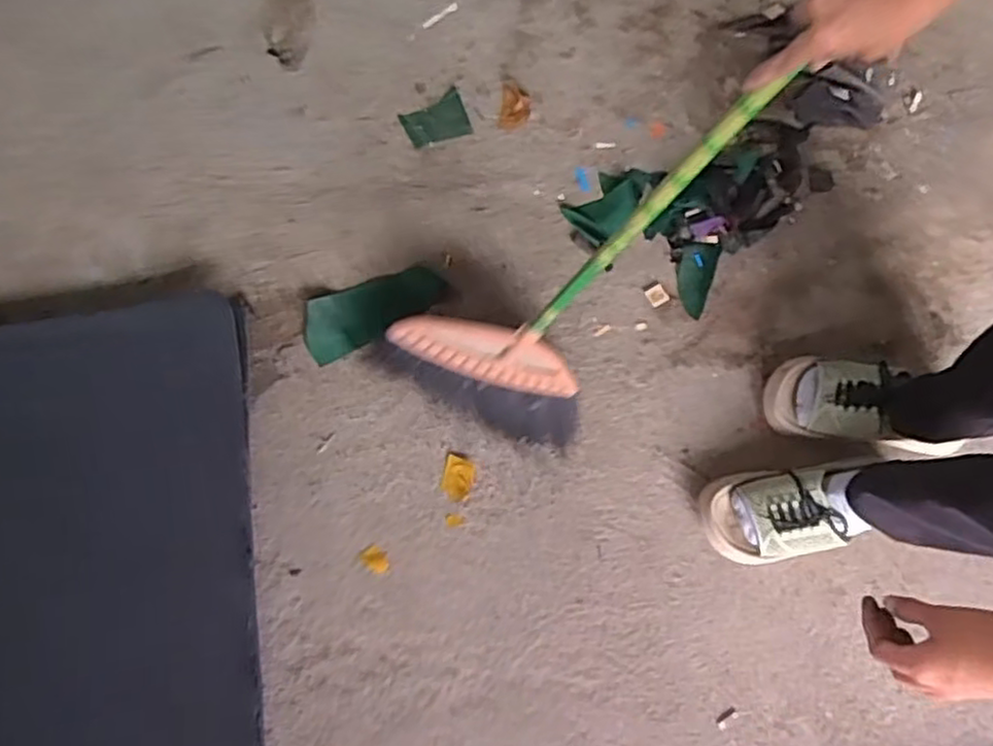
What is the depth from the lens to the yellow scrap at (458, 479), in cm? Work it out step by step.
Edges: (458, 452), (458, 502)
Physical size across the line of sight ~ 6.2 cm
Size in pixels = 502 - 452 = 50 px
Focal length ~ 720 px
Depth = focal length * physical size / size in pixels = 720 * 6.2 / 50 = 89.3 cm
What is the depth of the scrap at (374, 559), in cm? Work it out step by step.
Edges: (359, 559), (388, 559)
Physical size across the line of sight ~ 3.6 cm
Size in pixels = 388 - 359 = 29 px
Depth = focal length * physical size / size in pixels = 720 * 3.6 / 29 = 89.4 cm
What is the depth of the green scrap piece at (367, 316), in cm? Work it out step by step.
Edges: (303, 339), (444, 278)
Physical size across the line of sight ~ 19.7 cm
Size in pixels = sqrt((444 - 303)**2 + (339 - 278)**2) = 154 px
Depth = focal length * physical size / size in pixels = 720 * 19.7 / 154 = 92.1 cm
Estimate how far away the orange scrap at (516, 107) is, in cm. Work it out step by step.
Edges: (513, 80), (506, 129)
Physical size across the line of sight ~ 6.7 cm
Size in pixels = sqrt((513 - 506)**2 + (129 - 80)**2) = 49 px
Depth = focal length * physical size / size in pixels = 720 * 6.7 / 49 = 98.4 cm
